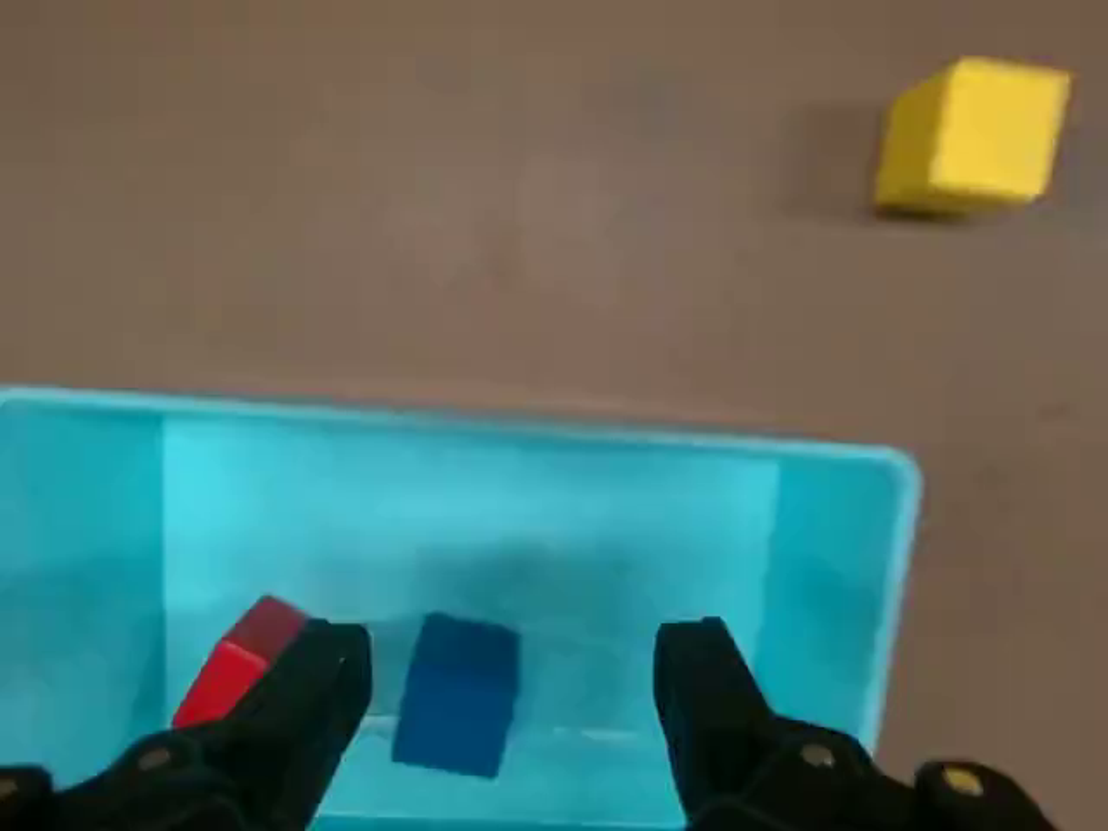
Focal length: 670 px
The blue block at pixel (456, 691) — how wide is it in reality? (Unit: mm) 47 mm.
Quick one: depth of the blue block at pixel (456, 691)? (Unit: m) 0.285 m.
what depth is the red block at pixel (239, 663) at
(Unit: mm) 277 mm.
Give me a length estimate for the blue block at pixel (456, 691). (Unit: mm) 69 mm.
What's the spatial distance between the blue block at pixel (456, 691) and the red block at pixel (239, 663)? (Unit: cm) 9.1 cm.
